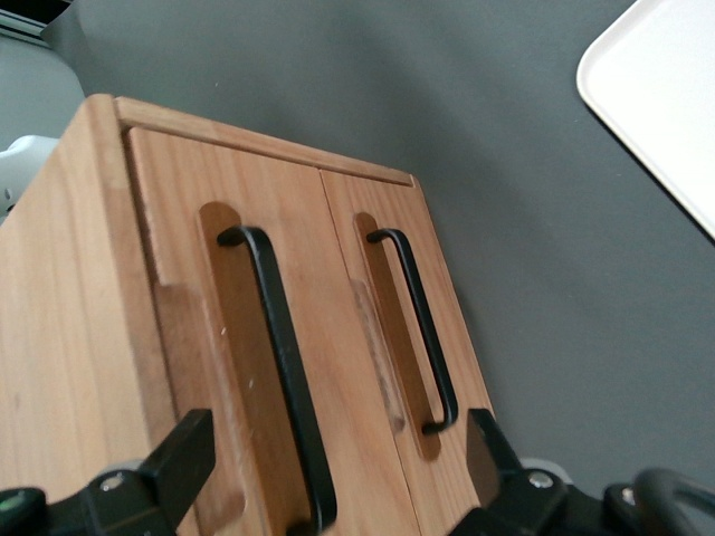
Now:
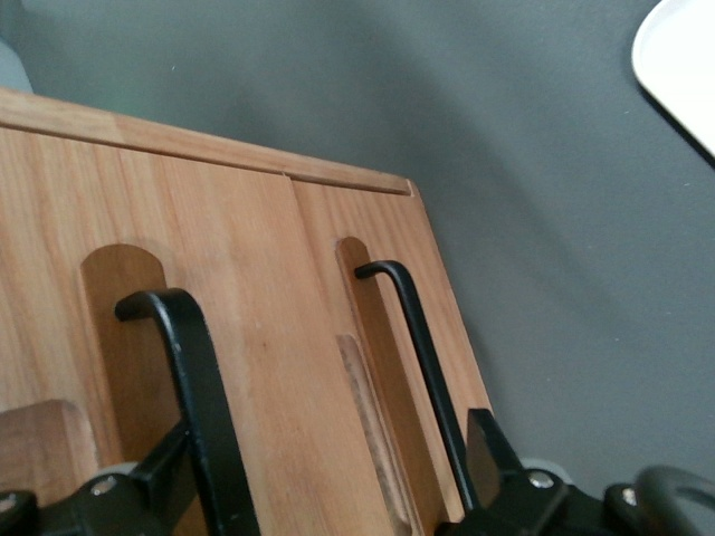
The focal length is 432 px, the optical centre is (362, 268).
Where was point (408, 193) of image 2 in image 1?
[410, 185]
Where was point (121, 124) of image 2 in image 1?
[216, 127]
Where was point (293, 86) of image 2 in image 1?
[318, 100]
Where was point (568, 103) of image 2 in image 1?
[532, 114]
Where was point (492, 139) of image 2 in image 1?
[476, 142]
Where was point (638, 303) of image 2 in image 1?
[585, 268]
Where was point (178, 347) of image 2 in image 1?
[259, 257]
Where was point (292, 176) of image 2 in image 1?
[321, 167]
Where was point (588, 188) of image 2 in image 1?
[548, 179]
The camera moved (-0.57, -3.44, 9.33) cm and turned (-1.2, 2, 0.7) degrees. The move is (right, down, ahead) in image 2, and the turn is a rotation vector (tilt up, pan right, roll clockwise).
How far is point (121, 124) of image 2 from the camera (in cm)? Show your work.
In image 1: (216, 127)
Lens distortion: small
Without the rotation = (216, 127) rotated by (1.2, -2, -0.7) degrees = (196, 117)
Parallax in x = 196 − 121 = 75 px
Pixels from centre = 196 − 362 = -166 px
Depth = (focal length × move right − pixels from centre × move ahead) ÷ parallax = (432 × (-0.57) − (-166) × 9.33) ÷ 75 = (-246.24 − (-1548.78)) ÷ 75 = 1302.54 ÷ 75 = 17.4 cm
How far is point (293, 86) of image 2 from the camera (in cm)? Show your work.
In image 1: (318, 100)
Lens distortion: small
Without the rotation = (318, 100) rotated by (1.2, -2, -0.7) degrees = (300, 89)
Parallax in x = 300 − 293 = 7 px, too small to triangulate
Depth ≈ 46.4 cm
